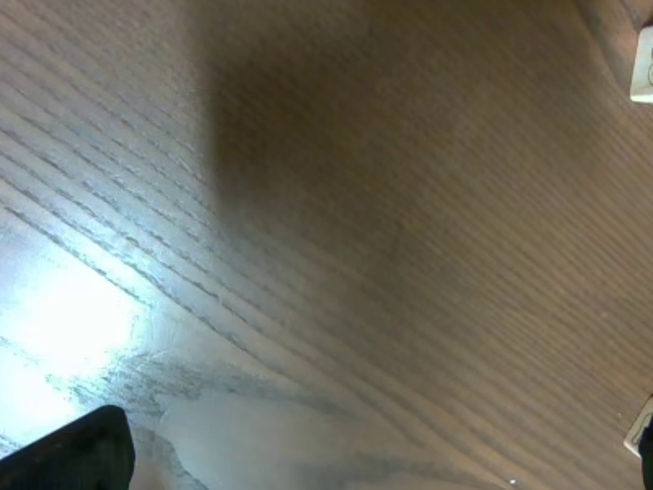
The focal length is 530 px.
Prompt: Is the point at x=116, y=36 at a shallower depth than the point at x=634, y=477? (Y/N)
Response: Y

Prompt: Tell me the distance from the viewpoint to the point at x=310, y=98. Measure in mm.
Response: 197 mm

Prompt: What is the depth value of the point at x=451, y=400? Measure in mm.
Response: 237 mm

Prompt: distance from camera to the point at x=154, y=240? Measure in mm.
Response: 200 mm

Prompt: Give the depth of the point at x=111, y=399 relative to the camera. Measure in mm.
Response: 211 mm

Prompt: distance camera the point at x=438, y=182
Measure in mm.
Response: 212 mm

Prompt: What's the spatial distance between the point at x=310, y=98 and the point at x=634, y=477? Measure in mm.
Response: 258 mm

